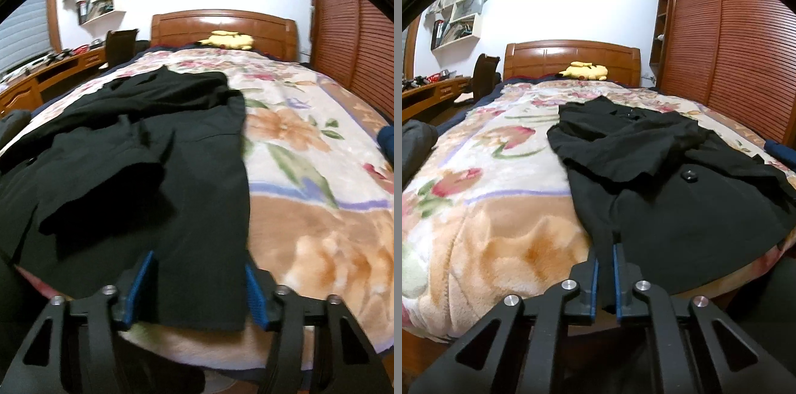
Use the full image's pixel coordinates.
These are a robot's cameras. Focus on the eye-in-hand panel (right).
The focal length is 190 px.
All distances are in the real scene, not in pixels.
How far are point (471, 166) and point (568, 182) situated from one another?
16.8cm

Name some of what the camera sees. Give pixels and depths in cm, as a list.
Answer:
- black coat (672,194): 17.8 cm
- bed (490,230): 12.9 cm

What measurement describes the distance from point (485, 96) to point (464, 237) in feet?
4.149

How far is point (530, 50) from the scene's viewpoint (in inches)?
52.82

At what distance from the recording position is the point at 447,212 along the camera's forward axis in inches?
5.65

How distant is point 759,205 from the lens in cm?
16.8

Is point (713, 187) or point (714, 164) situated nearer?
point (713, 187)

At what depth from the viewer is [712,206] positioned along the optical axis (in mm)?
166

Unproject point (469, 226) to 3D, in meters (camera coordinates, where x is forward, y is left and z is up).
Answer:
(0.131, 0.111, -0.024)

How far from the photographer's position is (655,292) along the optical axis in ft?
0.225

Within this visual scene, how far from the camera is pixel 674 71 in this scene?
1.318m

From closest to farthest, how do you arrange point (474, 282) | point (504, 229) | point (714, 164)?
point (474, 282)
point (504, 229)
point (714, 164)

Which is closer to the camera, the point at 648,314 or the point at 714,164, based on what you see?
the point at 648,314

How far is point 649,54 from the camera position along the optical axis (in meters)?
1.634

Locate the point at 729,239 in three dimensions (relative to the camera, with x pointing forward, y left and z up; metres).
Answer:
(0.132, -0.114, -0.036)

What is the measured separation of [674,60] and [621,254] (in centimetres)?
185.0

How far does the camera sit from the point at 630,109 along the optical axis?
0.567 metres

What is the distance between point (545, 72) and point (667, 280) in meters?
1.938
